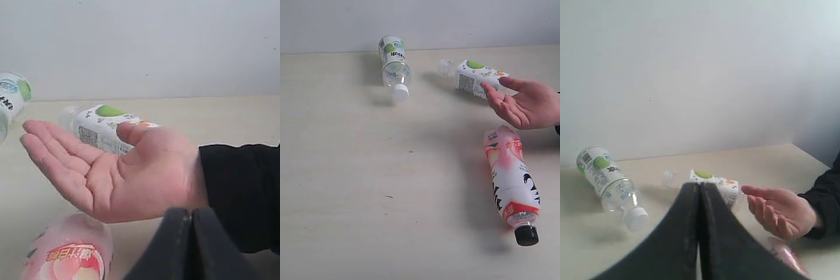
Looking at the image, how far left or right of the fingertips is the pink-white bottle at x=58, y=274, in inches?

3.6 to the left

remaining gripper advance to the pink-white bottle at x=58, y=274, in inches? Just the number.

5.7

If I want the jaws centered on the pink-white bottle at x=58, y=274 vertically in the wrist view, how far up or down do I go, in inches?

5.3 down

